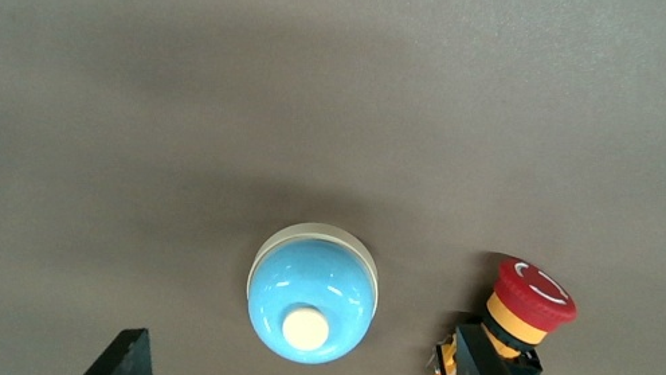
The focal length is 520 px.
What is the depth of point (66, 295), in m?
0.27
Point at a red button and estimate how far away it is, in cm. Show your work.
Pixel: (536, 299)
Edge pixels: (500, 271), (567, 322)
Size in the image = √((567 - 500)² + (322 - 271)²) = 84 px
Actual size ≈ 3.5 cm
Distance from the camera = focal length × actual size / size in the image = 520 × 3.5 / 84 = 21.7 cm
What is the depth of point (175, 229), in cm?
25.8
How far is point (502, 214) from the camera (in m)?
0.25
